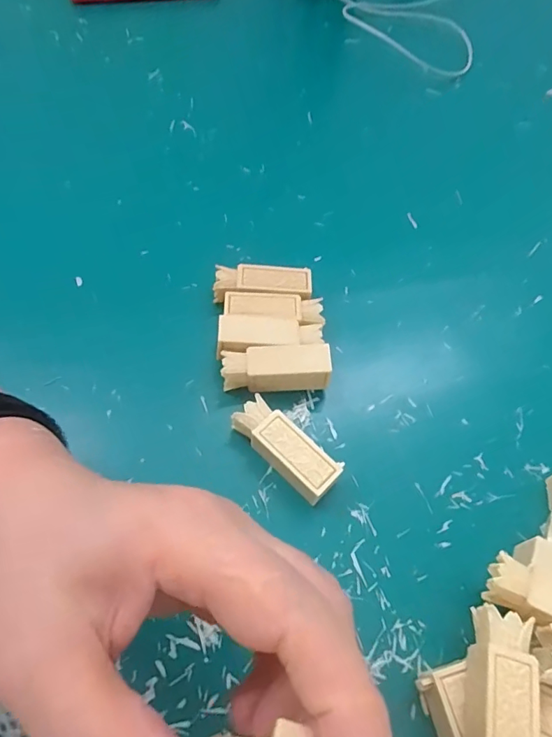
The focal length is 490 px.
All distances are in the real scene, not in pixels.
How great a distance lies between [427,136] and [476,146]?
0.047m

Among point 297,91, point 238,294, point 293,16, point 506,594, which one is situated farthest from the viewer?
point 293,16

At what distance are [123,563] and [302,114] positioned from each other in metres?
0.439

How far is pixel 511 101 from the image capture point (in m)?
0.494

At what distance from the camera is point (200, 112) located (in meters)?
0.438

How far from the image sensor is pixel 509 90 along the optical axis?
507mm

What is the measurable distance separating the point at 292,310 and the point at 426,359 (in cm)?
9.2

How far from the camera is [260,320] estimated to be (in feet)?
0.951

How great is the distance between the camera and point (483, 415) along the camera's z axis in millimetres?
290

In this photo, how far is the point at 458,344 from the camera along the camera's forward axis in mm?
320

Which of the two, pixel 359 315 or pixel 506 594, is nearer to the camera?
pixel 506 594

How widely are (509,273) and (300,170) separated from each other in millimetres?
183

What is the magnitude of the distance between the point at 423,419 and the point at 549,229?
0.715ft

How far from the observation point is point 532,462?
27.6cm

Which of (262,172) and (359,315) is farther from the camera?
(262,172)

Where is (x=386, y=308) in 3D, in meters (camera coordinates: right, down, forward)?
(0.076, -0.041, 0.334)

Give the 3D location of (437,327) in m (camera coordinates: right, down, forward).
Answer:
(0.108, -0.027, 0.325)

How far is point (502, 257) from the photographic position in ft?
1.203

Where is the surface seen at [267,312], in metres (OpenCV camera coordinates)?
(-0.005, -0.033, 0.294)

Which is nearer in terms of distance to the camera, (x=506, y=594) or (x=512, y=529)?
(x=506, y=594)

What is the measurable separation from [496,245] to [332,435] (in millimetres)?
214

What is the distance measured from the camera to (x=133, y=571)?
0.118 meters

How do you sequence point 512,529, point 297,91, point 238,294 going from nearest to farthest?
1. point 512,529
2. point 238,294
3. point 297,91
